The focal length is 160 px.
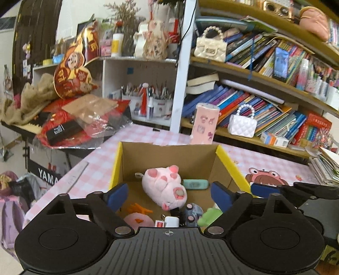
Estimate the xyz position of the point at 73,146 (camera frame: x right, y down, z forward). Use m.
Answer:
(-0.333, 0.000, 0.473)

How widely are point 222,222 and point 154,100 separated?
788 mm

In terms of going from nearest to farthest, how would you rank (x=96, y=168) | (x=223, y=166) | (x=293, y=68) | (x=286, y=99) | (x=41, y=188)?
(x=223, y=166) → (x=96, y=168) → (x=293, y=68) → (x=286, y=99) → (x=41, y=188)

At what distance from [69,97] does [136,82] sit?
1.400 ft

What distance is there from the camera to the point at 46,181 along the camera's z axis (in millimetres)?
854

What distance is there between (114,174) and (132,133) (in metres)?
0.405

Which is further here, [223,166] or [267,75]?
[267,75]

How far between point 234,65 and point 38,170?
136.5cm

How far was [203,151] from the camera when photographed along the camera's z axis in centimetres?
37.9

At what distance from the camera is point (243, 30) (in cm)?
48.2

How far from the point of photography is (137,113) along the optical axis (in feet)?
2.650

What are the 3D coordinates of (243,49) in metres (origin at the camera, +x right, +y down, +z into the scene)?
(0.305, -0.408, 0.520)

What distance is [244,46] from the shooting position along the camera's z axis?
0.508 m

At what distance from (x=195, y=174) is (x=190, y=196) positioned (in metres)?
0.064

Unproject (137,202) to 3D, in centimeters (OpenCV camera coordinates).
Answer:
(-7.4, 12.9, 33.8)

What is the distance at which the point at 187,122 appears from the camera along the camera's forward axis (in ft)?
2.309

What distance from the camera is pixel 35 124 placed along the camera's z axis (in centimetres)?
58.3

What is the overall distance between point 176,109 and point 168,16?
0.538 m

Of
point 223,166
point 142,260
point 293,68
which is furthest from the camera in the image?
point 293,68

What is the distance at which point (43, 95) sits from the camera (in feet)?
2.124

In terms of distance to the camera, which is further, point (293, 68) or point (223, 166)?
point (293, 68)

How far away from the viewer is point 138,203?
0.339 metres

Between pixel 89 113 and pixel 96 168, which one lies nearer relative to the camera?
pixel 96 168
